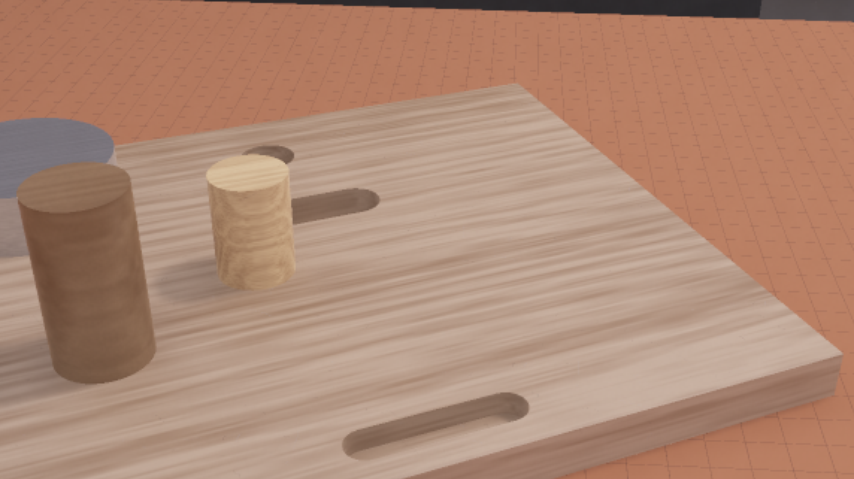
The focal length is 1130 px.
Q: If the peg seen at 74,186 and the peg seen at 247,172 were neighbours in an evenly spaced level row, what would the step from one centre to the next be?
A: 0.045 m
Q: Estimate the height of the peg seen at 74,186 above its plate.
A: 0.041 m
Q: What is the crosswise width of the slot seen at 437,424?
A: 0.010 m
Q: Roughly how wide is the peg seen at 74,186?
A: 0.022 m
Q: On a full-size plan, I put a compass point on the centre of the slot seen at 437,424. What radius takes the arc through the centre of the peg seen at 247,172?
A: 0.075 m
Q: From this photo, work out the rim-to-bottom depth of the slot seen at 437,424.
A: 0.006 m
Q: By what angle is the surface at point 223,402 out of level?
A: 0°
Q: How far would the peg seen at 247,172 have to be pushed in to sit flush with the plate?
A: 0.027 m
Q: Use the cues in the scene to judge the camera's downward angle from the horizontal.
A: 30°
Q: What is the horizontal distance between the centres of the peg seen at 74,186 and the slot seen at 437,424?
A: 0.077 m
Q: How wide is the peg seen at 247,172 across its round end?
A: 0.019 m
